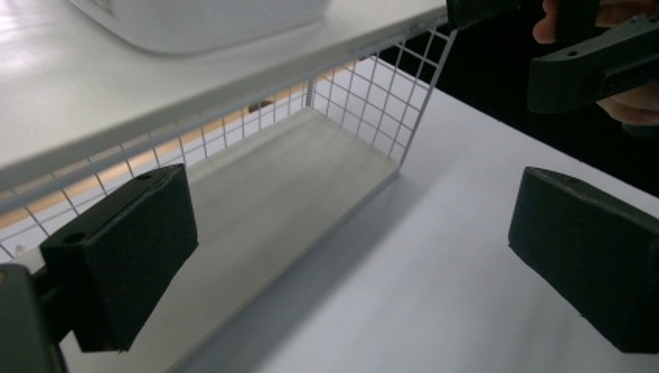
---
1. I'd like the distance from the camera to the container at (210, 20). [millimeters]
Approx. 136 millimetres.
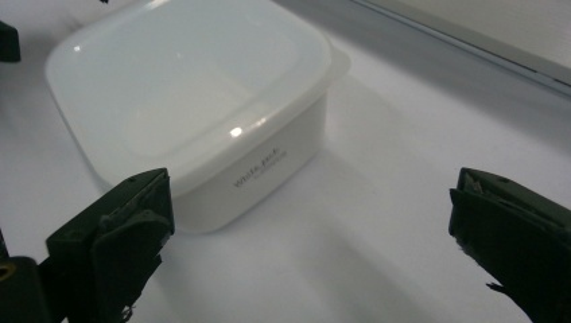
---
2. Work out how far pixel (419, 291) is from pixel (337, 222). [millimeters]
Approx. 48 millimetres.
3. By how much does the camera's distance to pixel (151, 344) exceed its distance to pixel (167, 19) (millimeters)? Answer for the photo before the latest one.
Approx. 106 millimetres.
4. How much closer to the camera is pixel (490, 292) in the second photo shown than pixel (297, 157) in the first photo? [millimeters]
255 millimetres.
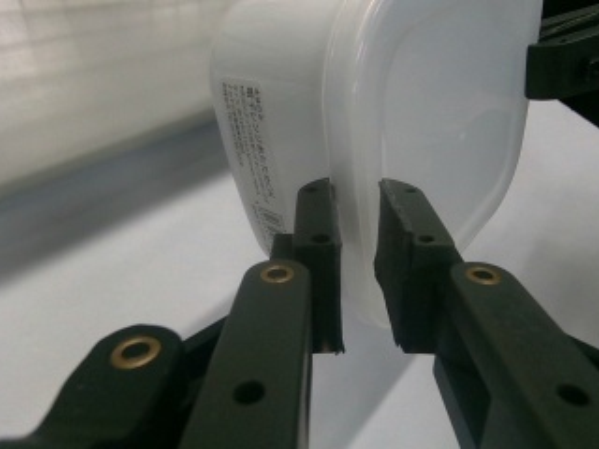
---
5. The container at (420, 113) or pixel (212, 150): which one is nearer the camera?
The container at (420, 113).
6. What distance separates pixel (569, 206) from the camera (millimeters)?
Approx. 351 millimetres.
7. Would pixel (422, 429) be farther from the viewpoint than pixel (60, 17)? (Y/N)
N.
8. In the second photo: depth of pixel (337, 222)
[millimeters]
Approx. 154 millimetres.
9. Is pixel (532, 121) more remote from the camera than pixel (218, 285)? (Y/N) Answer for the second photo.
Y.
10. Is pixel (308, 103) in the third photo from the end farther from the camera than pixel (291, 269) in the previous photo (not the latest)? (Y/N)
Y.
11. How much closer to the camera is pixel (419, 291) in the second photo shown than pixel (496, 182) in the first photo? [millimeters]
298 millimetres.
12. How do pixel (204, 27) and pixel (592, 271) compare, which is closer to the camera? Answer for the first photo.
Pixel (592, 271).
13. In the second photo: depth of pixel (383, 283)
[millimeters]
Approx. 136 millimetres.
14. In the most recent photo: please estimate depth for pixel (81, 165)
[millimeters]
Approx. 238 millimetres.
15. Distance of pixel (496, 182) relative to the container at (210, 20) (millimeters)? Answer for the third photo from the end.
Approx. 400 millimetres.
